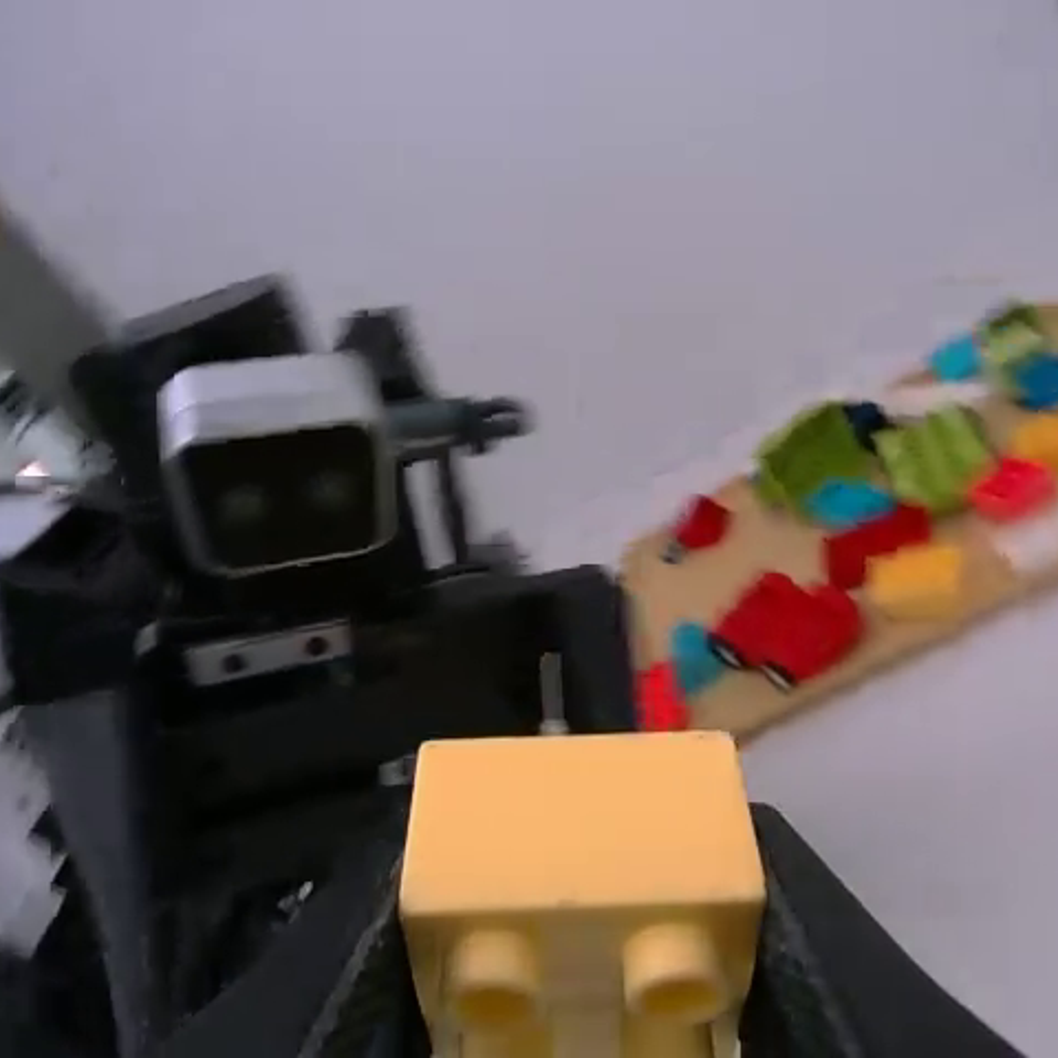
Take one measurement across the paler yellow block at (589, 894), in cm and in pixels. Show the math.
Physical span ≈ 3.1 cm
Opposite edges: (400, 894), (763, 894)
Apparent span = 763 - 400 = 363 px
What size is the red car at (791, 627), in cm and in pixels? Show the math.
Physical span ≈ 6.4 cm
Opposite edges: (753, 666), (832, 586)
Apparent span = √((832 - 753)² + (666 - 586)²) = 112 px
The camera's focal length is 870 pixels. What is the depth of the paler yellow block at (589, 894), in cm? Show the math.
Distance from the camera = focal length × physical span / apparent span = 870 × 3.1 / 363 = 7.4 cm
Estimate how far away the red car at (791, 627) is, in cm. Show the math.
Distance from the camera = focal length × physical span / apparent span = 870 × 6.4 / 112 = 49.7 cm
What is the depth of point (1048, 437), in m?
0.490
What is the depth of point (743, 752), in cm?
48.1
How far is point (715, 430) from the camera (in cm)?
81.9
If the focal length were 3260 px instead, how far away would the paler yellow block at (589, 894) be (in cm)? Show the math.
Distance from the camera = focal length × physical span / apparent span = 3260 × 3.1 / 363 = 27.8 cm
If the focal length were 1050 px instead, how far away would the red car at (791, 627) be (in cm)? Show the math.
Distance from the camera = focal length × physical span / apparent span = 1050 × 6.4 / 112 = 60.0 cm
